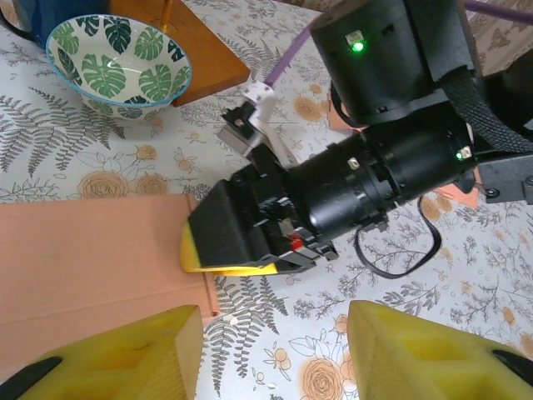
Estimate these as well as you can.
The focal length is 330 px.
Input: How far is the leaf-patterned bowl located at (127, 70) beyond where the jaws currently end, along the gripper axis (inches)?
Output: around 11.9 in
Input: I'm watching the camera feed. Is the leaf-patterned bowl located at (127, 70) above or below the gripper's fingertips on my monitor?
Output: above
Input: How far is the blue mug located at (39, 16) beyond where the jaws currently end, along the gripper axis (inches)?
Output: around 10.6 in
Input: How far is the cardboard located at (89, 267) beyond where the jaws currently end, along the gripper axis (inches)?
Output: around 4.1 in
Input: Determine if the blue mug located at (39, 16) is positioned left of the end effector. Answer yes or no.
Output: yes
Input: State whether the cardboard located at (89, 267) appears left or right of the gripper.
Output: left
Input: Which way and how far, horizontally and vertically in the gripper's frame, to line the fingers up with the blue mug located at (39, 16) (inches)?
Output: left 8.4 in, up 3.7 in
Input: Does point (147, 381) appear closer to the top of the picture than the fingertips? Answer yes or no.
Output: no
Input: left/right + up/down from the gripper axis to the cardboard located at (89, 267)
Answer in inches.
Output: left 4.8 in, down 2.4 in
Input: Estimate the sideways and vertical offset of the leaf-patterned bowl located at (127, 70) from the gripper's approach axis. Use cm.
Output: left 15.6 cm, up 4.6 cm
